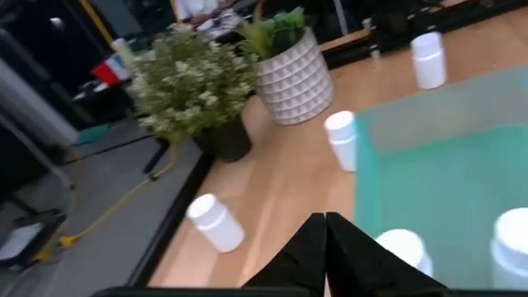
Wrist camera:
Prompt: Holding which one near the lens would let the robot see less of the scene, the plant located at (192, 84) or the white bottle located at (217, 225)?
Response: the plant

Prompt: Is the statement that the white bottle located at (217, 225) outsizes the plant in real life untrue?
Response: yes

